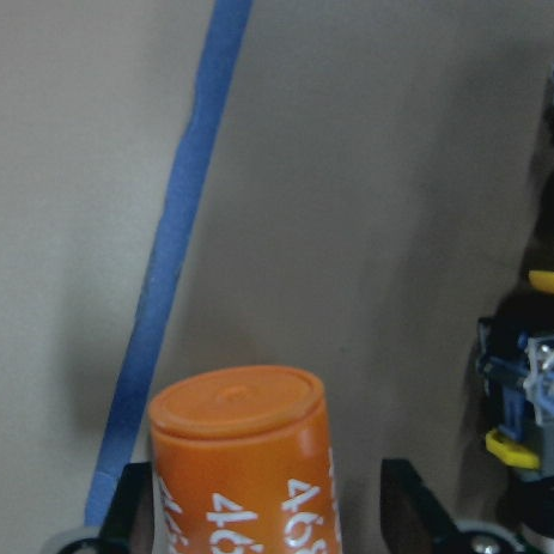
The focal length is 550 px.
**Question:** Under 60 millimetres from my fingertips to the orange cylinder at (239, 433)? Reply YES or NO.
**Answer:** YES

